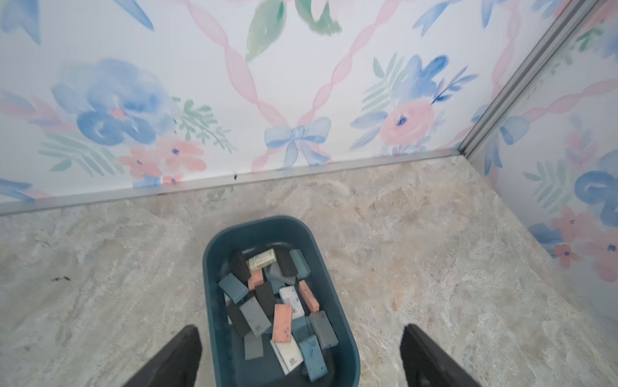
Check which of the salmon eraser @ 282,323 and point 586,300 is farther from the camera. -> point 586,300
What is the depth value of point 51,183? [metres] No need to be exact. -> 0.42
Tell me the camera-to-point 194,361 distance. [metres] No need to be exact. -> 0.09
